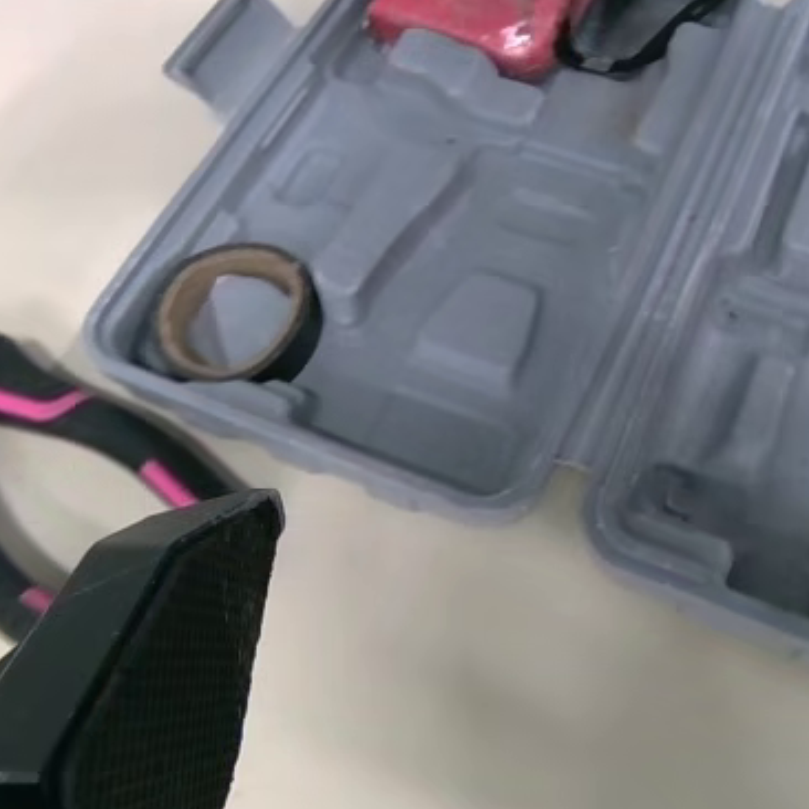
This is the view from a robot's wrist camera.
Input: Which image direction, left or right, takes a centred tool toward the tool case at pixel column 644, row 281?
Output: Right.
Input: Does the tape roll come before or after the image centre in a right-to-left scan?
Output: After.
